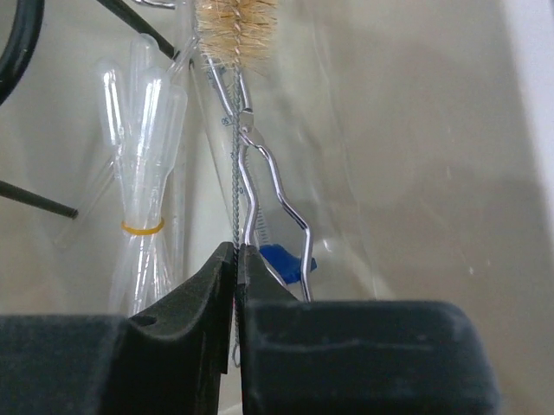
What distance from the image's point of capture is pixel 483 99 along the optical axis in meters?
0.091

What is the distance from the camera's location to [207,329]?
3.06 inches

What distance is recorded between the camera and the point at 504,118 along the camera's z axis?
8.7 cm

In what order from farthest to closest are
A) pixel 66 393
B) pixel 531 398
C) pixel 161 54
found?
pixel 161 54 > pixel 531 398 > pixel 66 393

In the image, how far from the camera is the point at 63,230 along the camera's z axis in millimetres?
207

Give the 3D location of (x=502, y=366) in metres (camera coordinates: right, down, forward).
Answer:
(0.063, 0.044, 0.108)

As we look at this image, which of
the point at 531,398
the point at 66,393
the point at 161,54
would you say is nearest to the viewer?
the point at 66,393

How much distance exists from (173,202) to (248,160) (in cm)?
5.0

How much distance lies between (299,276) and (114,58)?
15.8cm

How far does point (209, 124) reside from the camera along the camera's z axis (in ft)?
0.690

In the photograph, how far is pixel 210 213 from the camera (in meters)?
0.214

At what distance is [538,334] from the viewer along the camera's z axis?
0.093m

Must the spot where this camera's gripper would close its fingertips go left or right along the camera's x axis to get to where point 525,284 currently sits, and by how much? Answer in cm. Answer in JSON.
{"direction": "right", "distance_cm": 7.5}

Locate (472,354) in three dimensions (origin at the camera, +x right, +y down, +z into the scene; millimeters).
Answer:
(17, 13, 33)

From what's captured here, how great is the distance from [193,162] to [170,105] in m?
0.035

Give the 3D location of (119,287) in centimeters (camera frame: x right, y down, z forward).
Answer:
(-9.1, 4.6, 21.0)

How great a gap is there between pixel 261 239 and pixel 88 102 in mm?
125

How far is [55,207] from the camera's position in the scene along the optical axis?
0.615ft

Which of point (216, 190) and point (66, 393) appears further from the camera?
point (216, 190)

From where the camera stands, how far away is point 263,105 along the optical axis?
21.2 cm

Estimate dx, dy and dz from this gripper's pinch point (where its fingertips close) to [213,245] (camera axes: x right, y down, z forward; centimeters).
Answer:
(-2.1, 0.4, 6.7)

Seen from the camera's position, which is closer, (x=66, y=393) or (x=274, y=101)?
(x=66, y=393)

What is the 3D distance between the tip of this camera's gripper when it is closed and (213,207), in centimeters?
7.1

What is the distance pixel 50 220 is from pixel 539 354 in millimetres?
225

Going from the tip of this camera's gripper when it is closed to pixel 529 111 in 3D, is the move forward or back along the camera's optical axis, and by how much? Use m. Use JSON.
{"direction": "back", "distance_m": 0.067}

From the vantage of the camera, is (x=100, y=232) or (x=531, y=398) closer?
(x=531, y=398)

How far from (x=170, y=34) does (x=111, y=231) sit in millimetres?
117
